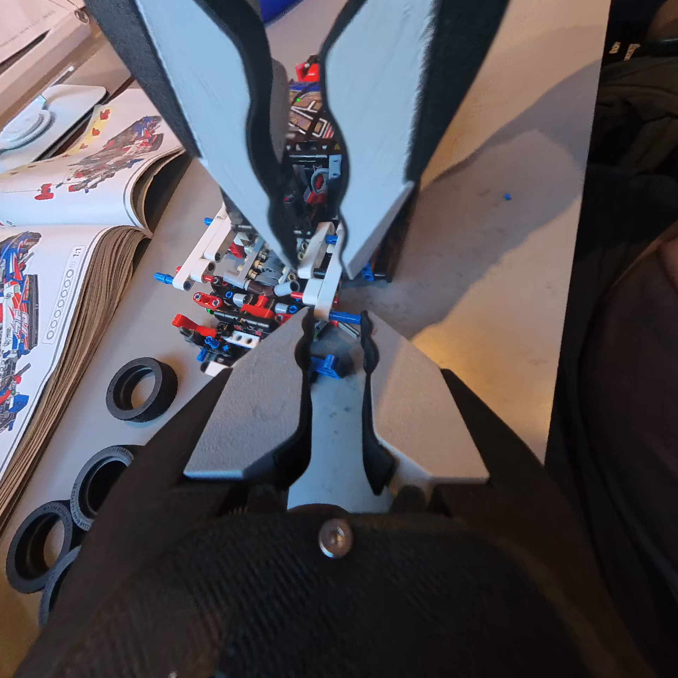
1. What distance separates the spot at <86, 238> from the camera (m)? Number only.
0.228
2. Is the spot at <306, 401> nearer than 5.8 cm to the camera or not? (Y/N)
N
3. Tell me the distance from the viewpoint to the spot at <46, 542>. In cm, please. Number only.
17.2
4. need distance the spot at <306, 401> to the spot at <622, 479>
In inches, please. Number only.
9.3
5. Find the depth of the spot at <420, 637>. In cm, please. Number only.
4.0
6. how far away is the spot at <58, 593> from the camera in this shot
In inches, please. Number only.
5.6
